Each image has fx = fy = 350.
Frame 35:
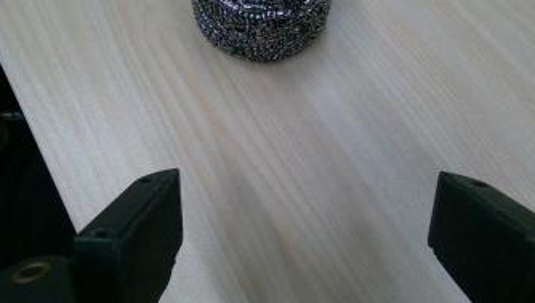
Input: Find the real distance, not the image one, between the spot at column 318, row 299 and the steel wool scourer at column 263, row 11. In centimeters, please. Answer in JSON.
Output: {"value_cm": 10.4}
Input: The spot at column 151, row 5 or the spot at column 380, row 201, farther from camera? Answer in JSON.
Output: {"value": "spot at column 151, row 5"}
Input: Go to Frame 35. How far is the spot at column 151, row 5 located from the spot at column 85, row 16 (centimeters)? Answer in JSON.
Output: {"value_cm": 3.1}
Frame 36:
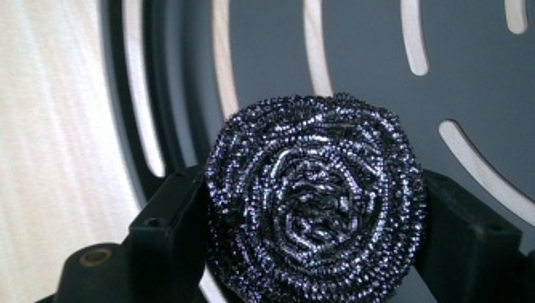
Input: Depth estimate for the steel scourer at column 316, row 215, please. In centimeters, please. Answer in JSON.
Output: {"value_cm": 6.6}
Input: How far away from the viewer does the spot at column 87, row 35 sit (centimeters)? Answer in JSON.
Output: {"value_cm": 16.3}
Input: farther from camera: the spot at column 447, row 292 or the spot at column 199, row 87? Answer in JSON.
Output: {"value": "spot at column 199, row 87"}
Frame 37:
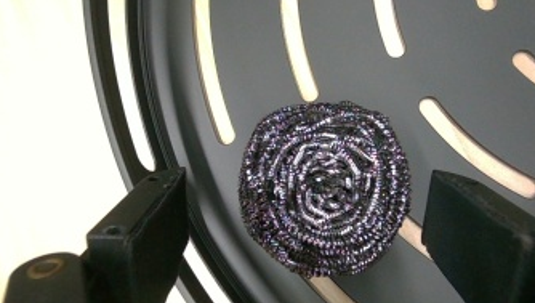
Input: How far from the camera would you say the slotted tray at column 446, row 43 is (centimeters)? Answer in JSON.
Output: {"value_cm": 14.5}
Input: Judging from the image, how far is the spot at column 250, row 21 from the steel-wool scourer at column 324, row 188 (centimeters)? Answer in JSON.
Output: {"value_cm": 9.0}
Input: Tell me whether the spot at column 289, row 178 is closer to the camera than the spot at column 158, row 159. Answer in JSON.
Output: {"value": true}
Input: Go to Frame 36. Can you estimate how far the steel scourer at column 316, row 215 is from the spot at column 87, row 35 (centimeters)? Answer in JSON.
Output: {"value_cm": 15.0}
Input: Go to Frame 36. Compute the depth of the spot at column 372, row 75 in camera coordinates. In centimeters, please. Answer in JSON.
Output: {"value_cm": 14.5}
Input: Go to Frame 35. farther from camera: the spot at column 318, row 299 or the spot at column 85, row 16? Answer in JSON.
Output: {"value": "spot at column 85, row 16"}
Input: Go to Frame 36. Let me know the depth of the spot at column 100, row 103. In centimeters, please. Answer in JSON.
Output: {"value_cm": 16.0}
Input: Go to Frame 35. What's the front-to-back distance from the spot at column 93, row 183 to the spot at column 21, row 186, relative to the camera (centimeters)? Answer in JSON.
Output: {"value_cm": 9.0}
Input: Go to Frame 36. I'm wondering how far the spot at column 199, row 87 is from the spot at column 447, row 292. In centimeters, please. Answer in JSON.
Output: {"value_cm": 12.1}
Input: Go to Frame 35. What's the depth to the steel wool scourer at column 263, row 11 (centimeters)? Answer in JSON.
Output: {"value_cm": 12.0}
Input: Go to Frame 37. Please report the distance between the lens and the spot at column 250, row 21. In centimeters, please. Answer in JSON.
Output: {"value_cm": 15.8}
